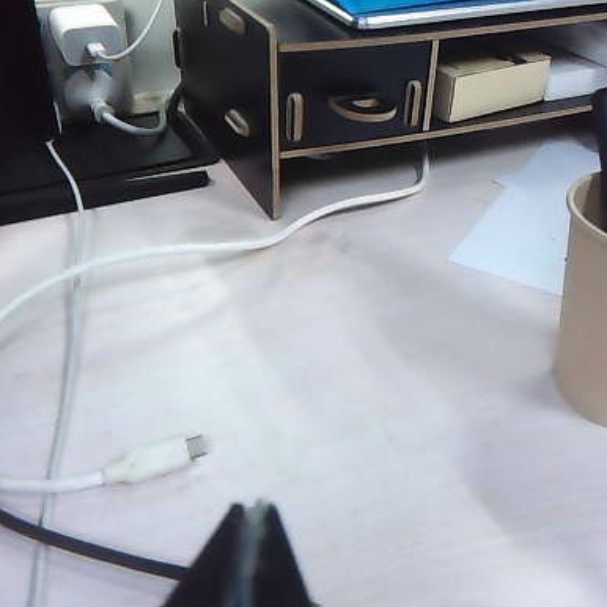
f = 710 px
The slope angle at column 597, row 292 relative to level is 83 degrees.
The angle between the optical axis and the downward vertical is 53 degrees.
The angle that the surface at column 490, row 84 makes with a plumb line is 1 degree.
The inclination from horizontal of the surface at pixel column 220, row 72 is 90 degrees.
